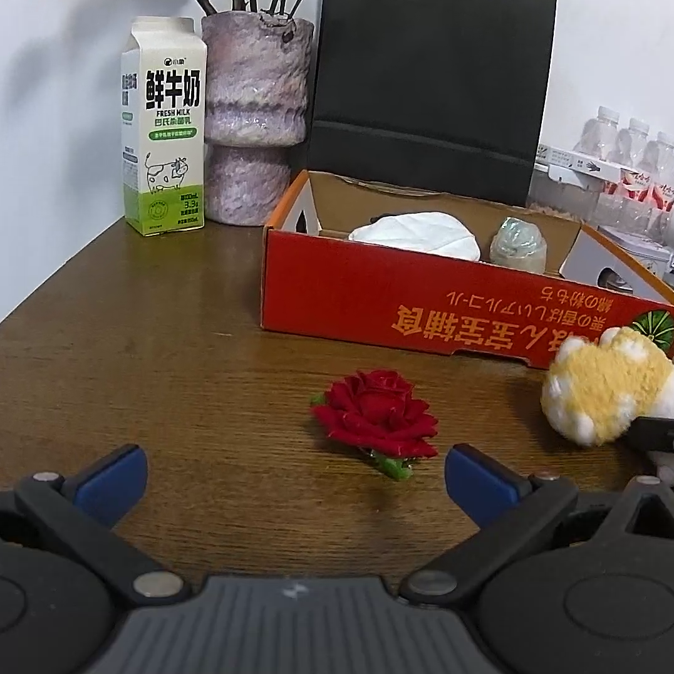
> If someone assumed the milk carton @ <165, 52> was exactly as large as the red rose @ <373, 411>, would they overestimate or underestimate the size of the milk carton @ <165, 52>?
underestimate
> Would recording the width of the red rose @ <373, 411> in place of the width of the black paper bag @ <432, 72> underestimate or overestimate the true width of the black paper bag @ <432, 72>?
underestimate
